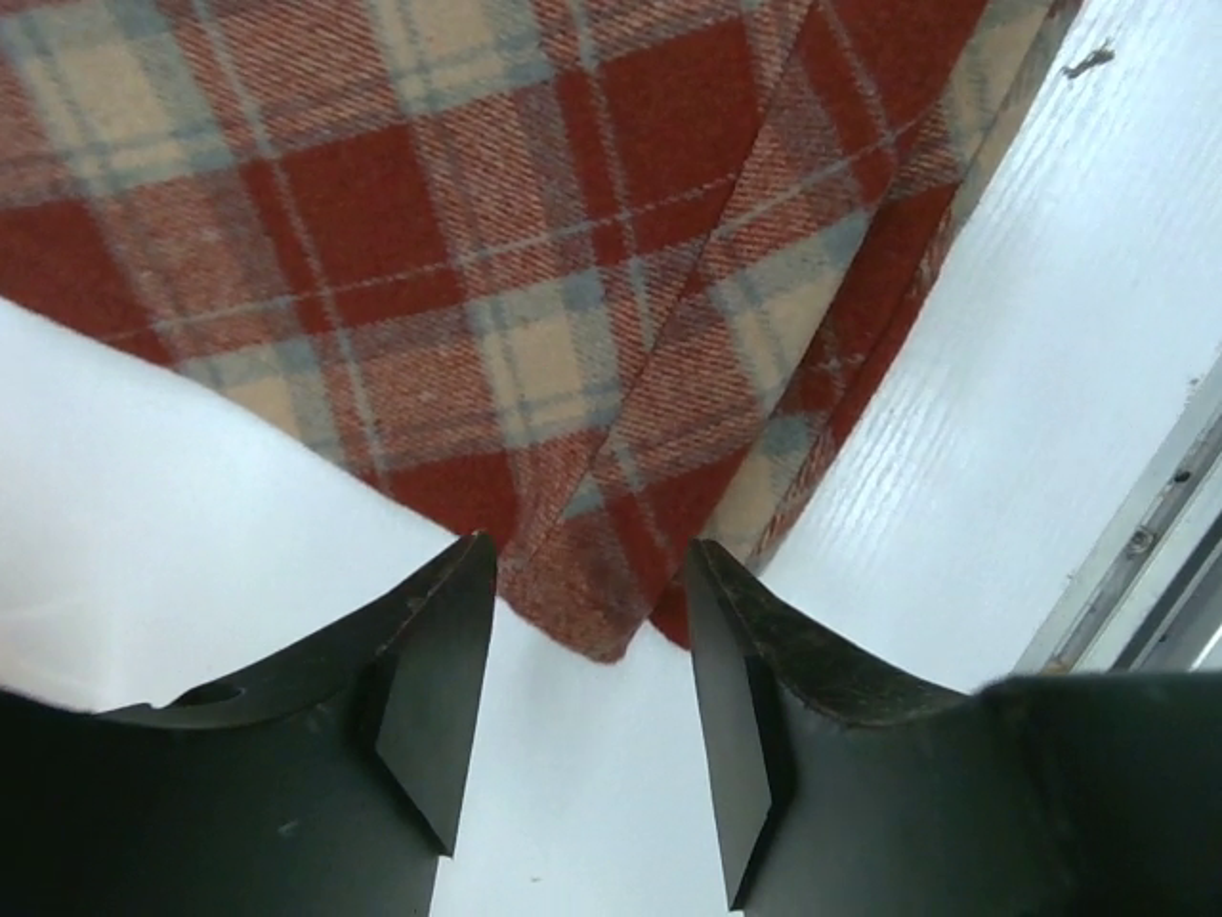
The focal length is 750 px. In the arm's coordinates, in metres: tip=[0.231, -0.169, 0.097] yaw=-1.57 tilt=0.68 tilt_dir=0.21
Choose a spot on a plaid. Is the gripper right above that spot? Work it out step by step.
Plaid: at (579, 268)
Spot straight below the gripper: (636, 470)
Error right in the picture ≈ -0.016 m
Error up in the picture ≈ 0.057 m
Picture right, in the arm's axes = (cos(yaw), sin(yaw)) = (cos(-1.57), sin(-1.57)) = (0.001, -1.000)
Picture up, in the arm's axes = (-sin(yaw), cos(yaw)) = (1.000, 0.001)
Move = error right * picture right + error up * picture up = -0.016 * (0.001, -1.000) + 0.057 * (1.000, 0.001) = (0.057, 0.016) m
New position = tip + move = (0.231, -0.169) + (0.057, 0.016) = (0.288, -0.153) m
Distance to move = sqrt(0.057^2 + 0.016^2) = 0.059 m
Lined up (within 0.02 m)? 0.059 >= 0.02, so no
